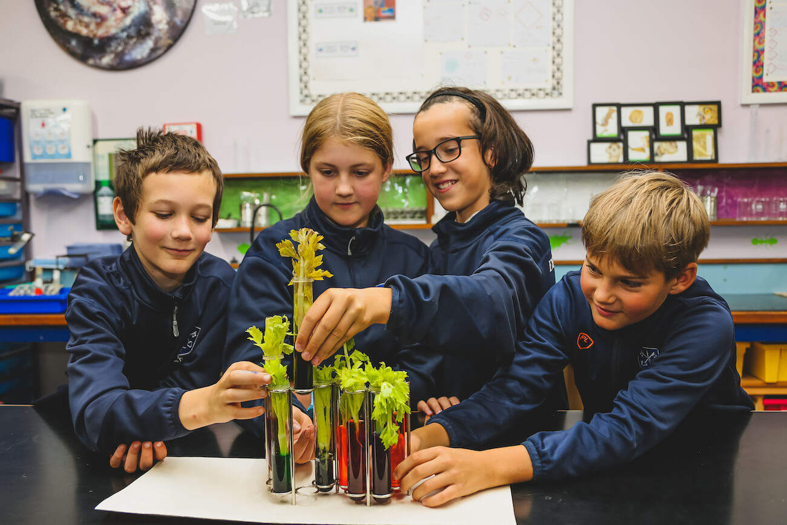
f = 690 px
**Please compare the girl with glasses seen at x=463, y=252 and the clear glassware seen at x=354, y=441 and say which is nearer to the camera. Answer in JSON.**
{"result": "clear glassware"}

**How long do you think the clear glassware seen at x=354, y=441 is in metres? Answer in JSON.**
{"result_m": 0.13}

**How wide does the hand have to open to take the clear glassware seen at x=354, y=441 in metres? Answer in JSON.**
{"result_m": 0.03}

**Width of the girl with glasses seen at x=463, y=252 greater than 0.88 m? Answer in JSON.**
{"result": false}

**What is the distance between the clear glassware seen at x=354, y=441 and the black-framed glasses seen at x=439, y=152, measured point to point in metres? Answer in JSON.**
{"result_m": 0.62}

